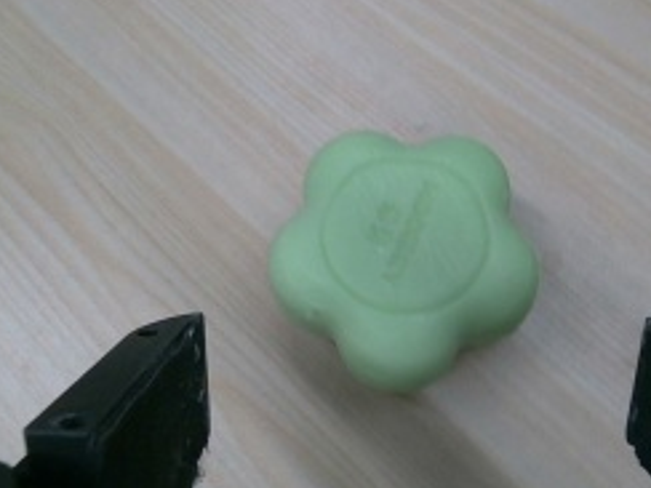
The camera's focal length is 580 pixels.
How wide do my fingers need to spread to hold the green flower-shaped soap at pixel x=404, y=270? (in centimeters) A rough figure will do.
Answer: 6 cm
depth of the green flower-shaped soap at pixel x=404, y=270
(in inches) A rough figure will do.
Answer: 5 in
